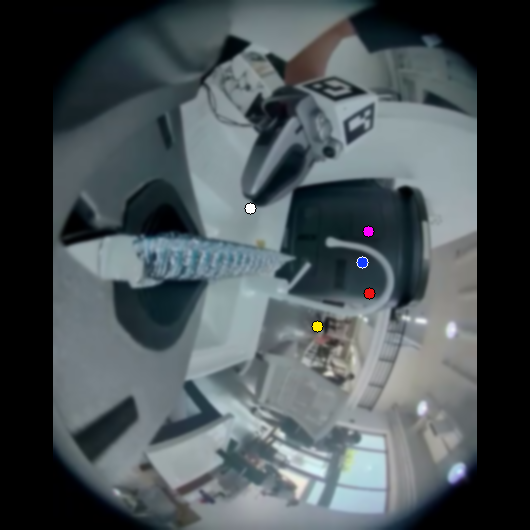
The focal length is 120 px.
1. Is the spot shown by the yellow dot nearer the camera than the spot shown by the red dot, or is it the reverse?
the spot shown by the red dot
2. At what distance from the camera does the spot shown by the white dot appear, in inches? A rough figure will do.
16 inches
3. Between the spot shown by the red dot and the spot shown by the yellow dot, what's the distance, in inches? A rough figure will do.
169 inches
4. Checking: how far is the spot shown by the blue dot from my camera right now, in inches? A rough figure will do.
16 inches
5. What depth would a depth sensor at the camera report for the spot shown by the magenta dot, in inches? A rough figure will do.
16 inches
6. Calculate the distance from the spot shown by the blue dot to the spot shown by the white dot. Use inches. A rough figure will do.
18 inches
